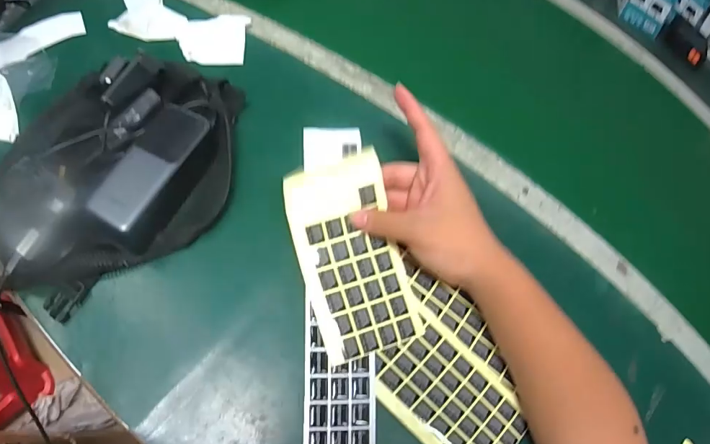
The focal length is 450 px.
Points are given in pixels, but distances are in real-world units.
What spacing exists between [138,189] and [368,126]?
23.5 centimetres

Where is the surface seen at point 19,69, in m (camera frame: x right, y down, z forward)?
(-0.428, -0.207, 0.435)

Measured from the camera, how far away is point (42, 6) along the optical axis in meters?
0.494

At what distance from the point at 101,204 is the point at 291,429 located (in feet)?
0.792

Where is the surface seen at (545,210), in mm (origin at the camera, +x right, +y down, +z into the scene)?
(207, -11, 447)

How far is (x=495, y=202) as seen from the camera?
1.427 feet

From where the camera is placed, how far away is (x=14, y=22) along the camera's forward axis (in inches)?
18.37

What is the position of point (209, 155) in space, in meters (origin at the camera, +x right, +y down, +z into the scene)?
(-0.139, -0.065, 0.408)

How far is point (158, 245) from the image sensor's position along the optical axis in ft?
1.196

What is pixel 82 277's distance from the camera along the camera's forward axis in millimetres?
334

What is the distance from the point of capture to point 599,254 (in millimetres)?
441

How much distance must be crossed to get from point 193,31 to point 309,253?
32.4cm

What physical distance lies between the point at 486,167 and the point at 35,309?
1.535 feet

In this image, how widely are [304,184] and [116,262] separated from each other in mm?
183

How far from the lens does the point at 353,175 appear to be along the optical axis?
414 mm

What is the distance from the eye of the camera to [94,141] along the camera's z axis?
0.375 metres

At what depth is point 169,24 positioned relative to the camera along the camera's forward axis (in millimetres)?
490

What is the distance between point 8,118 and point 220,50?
0.276m
